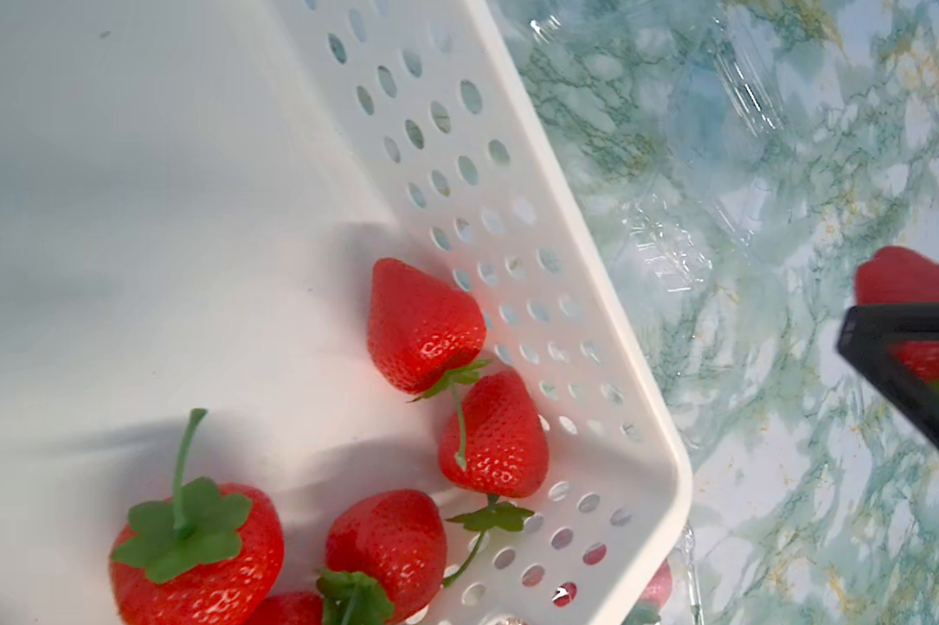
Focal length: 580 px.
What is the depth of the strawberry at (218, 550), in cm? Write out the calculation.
Physical size ≈ 3.8 cm
Edge pixels: (142, 503), (272, 584)
Size in the image = √((272 − 142)² + (584 − 503)²) = 153 px
Depth = focal length × physical size ÷ size in the image = 580 × 3.8 ÷ 153 = 14.4 cm
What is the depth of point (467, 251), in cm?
19.7
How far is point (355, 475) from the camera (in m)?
0.205
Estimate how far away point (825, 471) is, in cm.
41.7
